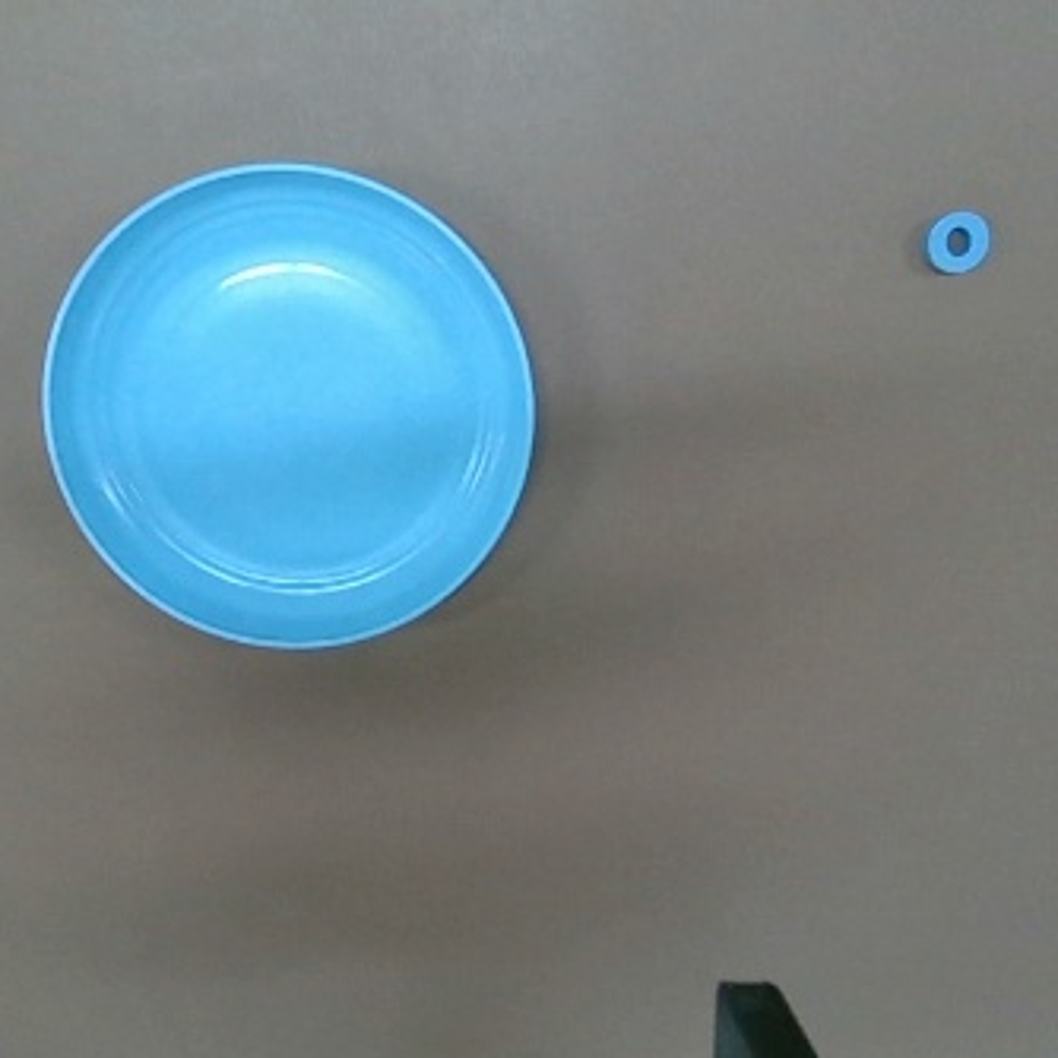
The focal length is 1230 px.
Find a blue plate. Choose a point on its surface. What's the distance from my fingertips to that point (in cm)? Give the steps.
Where the fingertips would meet: at (357, 1010), depth: about 16.4 cm
Blue plate: at (293, 407), depth: about 51.4 cm
Forward = object depth - fingertip depth = 51.4 - 16.4 = 35.0 cm
Right of the fingertips: about -4.9 cm
Down from the fingertips: about -12.0 cm
Total distance = sqrt(forward^2 + right^2 + down^2) = sqrt(35.0^2 + (-4.9)^2 + (-12.0)^2) = 37.3 cm
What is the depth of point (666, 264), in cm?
50.3
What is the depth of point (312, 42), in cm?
48.0
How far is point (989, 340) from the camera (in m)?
0.512
